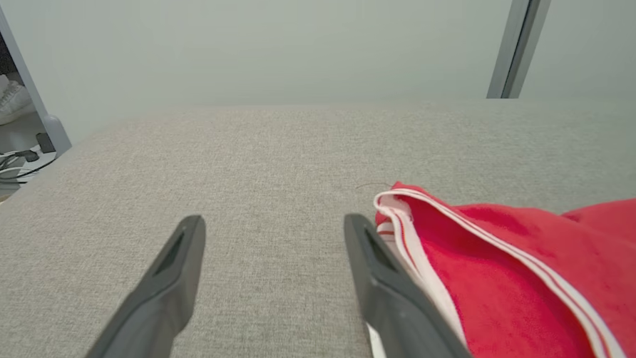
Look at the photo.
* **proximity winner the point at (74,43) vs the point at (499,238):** The point at (499,238).
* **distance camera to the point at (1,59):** 1.09 metres.
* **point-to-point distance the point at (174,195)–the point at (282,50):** 0.45 metres.
